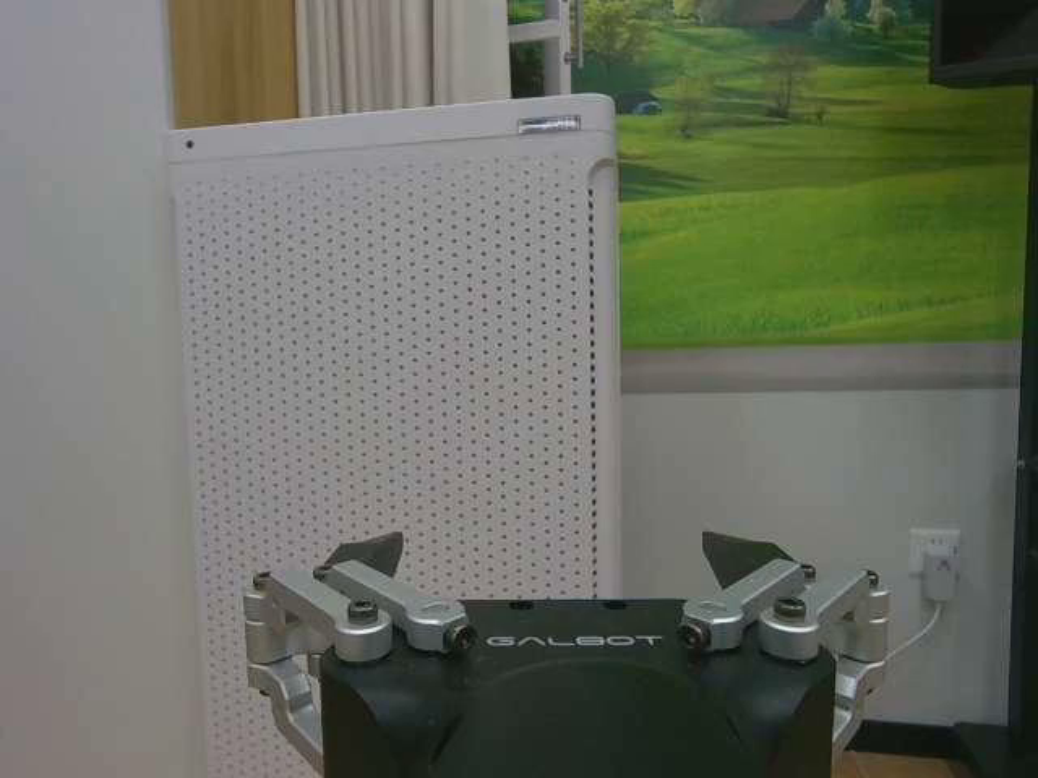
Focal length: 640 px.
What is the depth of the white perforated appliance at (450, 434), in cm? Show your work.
True size ≈ 53.5 cm
Endpoints: (191, 452), (617, 424)
Size in pixels = sqrt((617 - 191)^2 + (452 - 424)^2) = 427 px
Depth = focal length * true size / size in pixels = 640 * 53.5 / 427 = 80.2 cm
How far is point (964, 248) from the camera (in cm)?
110.7
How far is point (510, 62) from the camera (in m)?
1.116
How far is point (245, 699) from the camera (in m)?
0.813
